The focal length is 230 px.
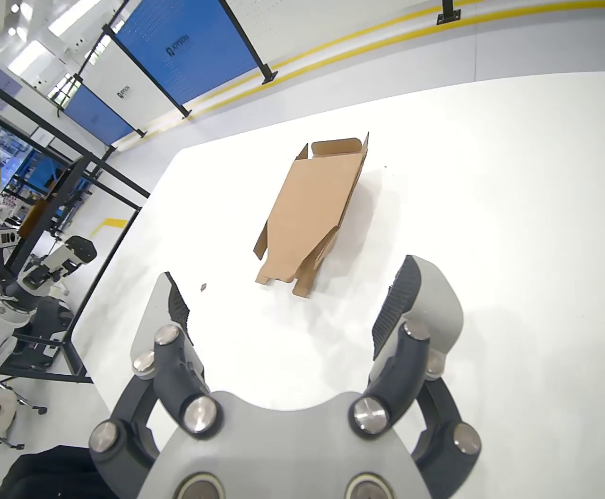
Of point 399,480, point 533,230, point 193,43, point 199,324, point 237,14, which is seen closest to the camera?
point 399,480

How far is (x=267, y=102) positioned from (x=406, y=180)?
2027mm

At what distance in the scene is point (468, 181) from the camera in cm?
23.0

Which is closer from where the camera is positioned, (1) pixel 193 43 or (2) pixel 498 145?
(2) pixel 498 145

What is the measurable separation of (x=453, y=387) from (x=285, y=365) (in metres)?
0.150

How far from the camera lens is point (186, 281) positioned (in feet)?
1.266

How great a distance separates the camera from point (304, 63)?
180.9 cm

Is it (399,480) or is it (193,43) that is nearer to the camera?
(399,480)

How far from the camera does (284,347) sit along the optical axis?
24.9cm

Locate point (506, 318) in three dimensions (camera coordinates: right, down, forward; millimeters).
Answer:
(162, 55, 167)

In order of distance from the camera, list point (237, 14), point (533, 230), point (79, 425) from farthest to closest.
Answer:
point (237, 14)
point (79, 425)
point (533, 230)

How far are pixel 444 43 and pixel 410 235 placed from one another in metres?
1.739

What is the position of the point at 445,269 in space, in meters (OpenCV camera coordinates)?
(0.136, 0.021, 0.205)

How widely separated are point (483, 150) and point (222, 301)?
1.212 feet

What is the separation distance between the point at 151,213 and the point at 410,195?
1.956 ft

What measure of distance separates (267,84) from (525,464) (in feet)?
8.211

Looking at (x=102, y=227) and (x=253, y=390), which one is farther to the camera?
(x=102, y=227)

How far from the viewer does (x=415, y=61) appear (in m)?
1.284

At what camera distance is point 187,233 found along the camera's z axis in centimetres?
45.4

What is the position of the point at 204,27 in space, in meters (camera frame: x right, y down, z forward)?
(-0.740, -1.778, 1.733)

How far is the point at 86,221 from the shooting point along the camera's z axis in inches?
109.12

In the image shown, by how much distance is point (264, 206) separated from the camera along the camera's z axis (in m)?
0.375

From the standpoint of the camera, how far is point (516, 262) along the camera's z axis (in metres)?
0.179
